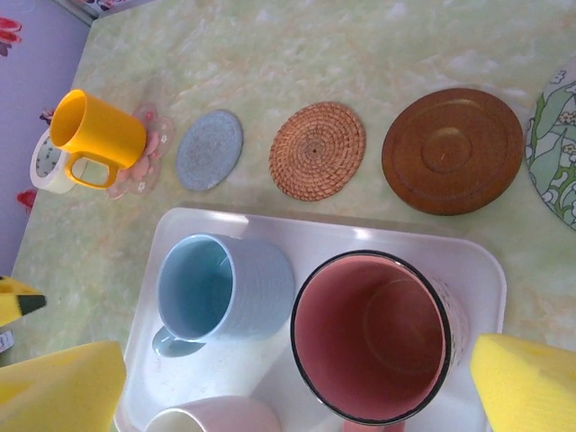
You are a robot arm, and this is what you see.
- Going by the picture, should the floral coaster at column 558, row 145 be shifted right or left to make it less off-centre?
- Left
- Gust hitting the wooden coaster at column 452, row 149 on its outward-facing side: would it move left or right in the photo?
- Left
